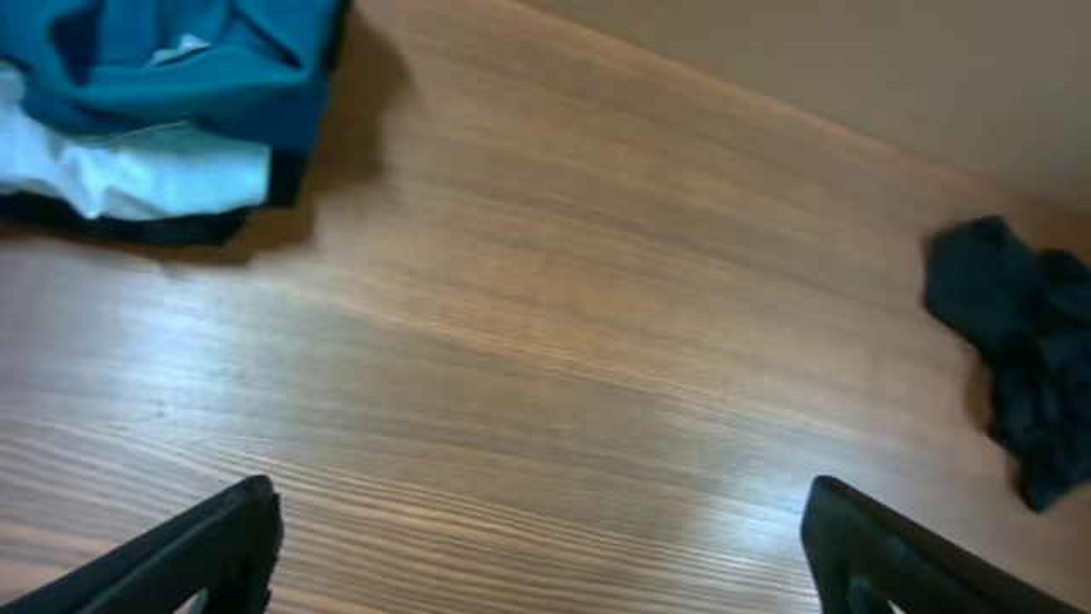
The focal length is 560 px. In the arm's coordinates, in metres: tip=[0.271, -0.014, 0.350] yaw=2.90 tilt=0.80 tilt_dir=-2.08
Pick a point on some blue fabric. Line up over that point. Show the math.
Blue fabric: at (244, 86)
Going straight down, the gripper lands at: (424, 485)
Gap right in the picture ≈ -0.138 m
Gap up in the picture ≈ 0.242 m
Picture right, in the arm's axes = (cos(yaw), sin(yaw)) = (cos(2.90), sin(2.90)) = (-0.971, 0.239)
Picture up, in the arm's axes = (-sin(yaw), cos(yaw)) = (-0.239, -0.971)
Move = gap right * picture right + gap up * picture up = -0.138 * (-0.971, 0.239) + 0.242 * (-0.239, -0.971) = (0.076, -0.268) m
Target = tip + move = (0.271, -0.014) + (0.076, -0.268) = (0.347, -0.282) m
Distance to move = sqrt(0.076^2 + (-0.268)^2) = 0.279 m
Lined up already (within 0.02 m)? 0.279 >= 0.02, so no
